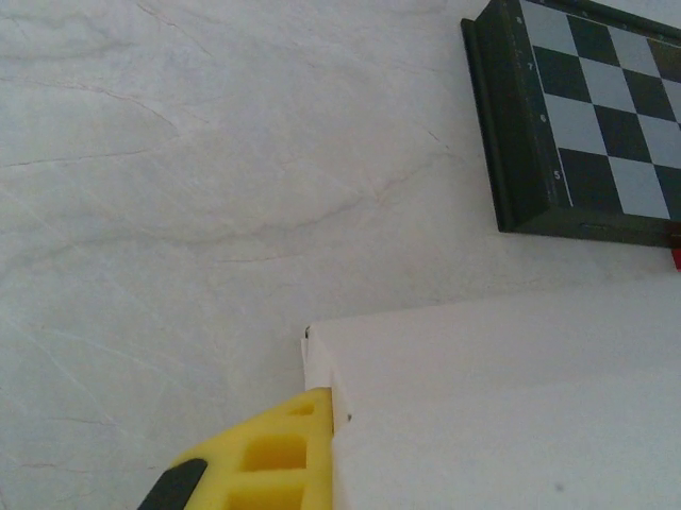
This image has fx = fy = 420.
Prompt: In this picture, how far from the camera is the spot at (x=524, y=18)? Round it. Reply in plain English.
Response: Its depth is about 28 centimeters.

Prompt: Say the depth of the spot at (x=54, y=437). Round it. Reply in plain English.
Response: Looks like 16 centimeters.

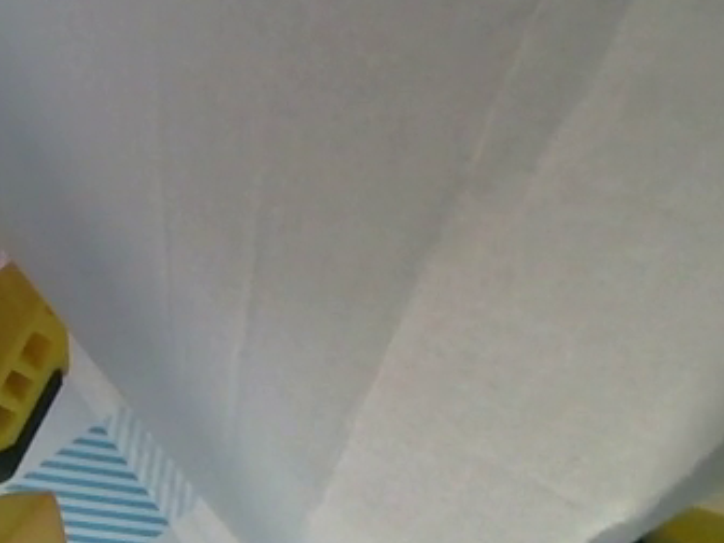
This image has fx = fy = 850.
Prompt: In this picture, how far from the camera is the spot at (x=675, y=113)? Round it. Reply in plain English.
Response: Its depth is about 6 centimeters.

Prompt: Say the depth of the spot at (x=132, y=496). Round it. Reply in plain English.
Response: Looks like 58 centimeters.

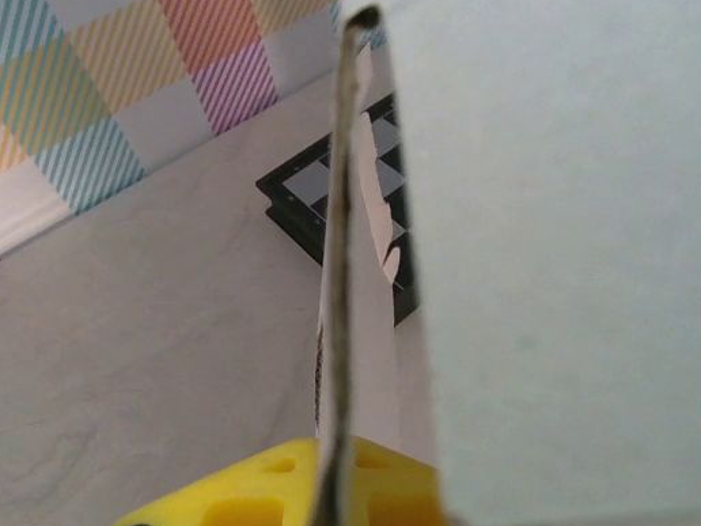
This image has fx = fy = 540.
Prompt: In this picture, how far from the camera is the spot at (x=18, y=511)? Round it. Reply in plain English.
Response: Its depth is about 37 centimeters.

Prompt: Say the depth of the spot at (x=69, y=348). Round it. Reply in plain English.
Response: Looks like 45 centimeters.

